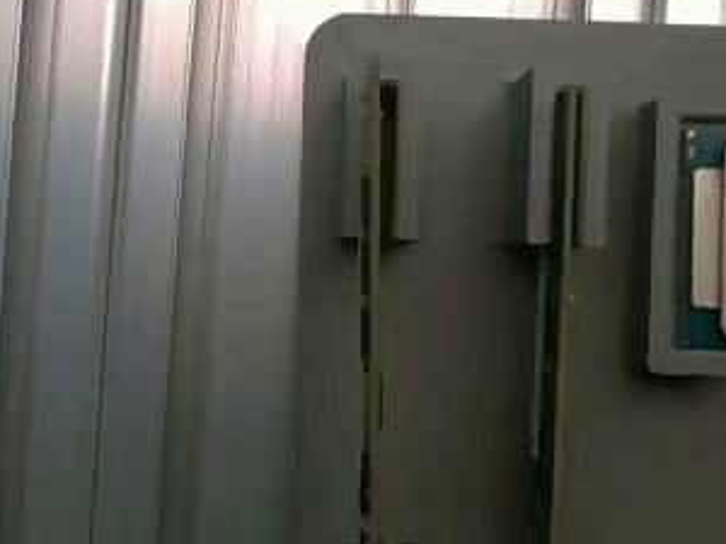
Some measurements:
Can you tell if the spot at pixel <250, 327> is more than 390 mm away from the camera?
No.
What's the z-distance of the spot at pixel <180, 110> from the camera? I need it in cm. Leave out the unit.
21.4
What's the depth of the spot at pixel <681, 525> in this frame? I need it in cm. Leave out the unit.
21.3
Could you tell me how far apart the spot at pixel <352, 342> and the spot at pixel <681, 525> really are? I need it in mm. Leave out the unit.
82
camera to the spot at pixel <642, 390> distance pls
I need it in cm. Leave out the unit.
21.2
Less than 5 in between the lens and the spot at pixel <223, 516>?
No.
